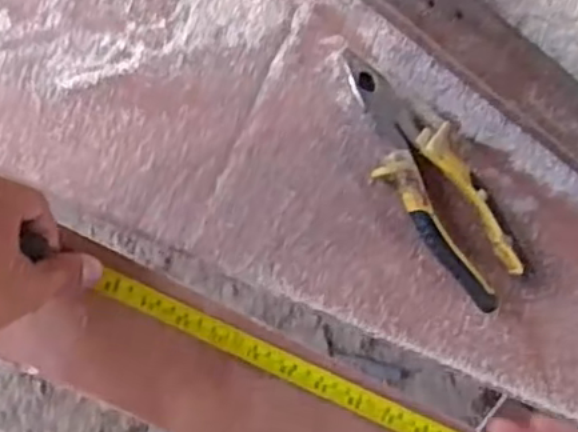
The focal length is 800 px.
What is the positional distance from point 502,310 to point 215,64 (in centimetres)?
26.7

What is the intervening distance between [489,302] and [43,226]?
11.63 inches

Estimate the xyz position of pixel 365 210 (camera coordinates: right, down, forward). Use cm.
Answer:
(5.4, -0.4, 56.1)

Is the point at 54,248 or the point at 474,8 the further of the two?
the point at 474,8

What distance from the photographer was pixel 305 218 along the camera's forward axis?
55.7cm

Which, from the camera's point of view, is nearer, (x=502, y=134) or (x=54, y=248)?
(x=54, y=248)

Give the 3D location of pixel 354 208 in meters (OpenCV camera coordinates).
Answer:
(0.046, -0.005, 0.560)

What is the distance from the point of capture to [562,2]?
0.584 meters

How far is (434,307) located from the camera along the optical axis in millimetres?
559

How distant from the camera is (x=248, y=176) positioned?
0.559 meters

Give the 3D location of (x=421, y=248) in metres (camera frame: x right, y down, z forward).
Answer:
(0.094, 0.023, 0.561)

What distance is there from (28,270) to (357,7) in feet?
0.939

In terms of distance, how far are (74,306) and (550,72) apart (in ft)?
1.189

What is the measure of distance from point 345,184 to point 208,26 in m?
0.143

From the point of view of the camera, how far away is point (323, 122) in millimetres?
566

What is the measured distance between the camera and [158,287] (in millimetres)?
538

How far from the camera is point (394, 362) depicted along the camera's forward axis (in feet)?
4.301

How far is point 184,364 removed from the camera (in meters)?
0.538

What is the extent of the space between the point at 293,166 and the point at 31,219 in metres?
0.175

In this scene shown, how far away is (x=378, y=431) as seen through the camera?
1.771 feet
